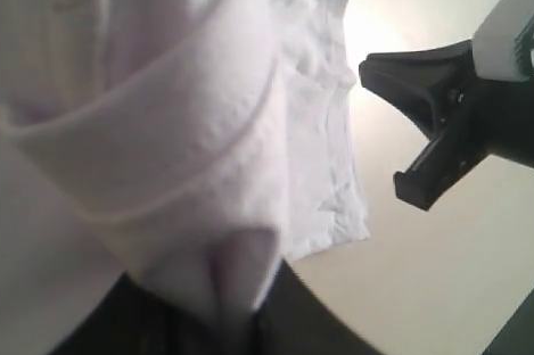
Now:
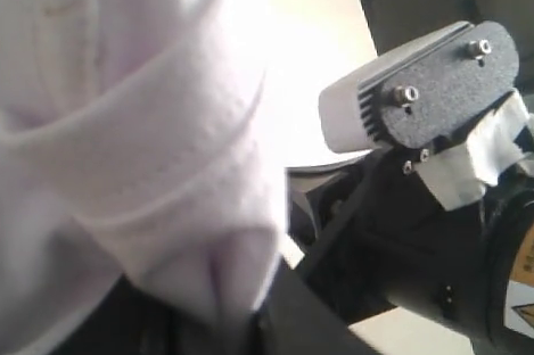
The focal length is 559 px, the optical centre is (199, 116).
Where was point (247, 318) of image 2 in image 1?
on the gripper
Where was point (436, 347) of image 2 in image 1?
[530, 223]
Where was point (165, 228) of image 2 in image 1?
moved
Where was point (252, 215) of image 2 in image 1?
moved
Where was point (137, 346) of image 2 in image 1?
on the gripper
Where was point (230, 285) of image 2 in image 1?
moved
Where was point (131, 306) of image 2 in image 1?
on the gripper
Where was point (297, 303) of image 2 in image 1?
on the gripper
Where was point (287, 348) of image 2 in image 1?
on the gripper
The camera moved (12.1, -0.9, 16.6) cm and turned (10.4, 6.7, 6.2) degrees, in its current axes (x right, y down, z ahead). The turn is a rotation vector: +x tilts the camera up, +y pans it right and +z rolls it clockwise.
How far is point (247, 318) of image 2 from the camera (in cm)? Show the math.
Match in image 1: it moves with the camera, so can't triangulate
Depth ~ 7.9 cm
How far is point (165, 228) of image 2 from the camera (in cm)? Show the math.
Match in image 1: it moved, so can't triangulate
Depth ~ 7.2 cm
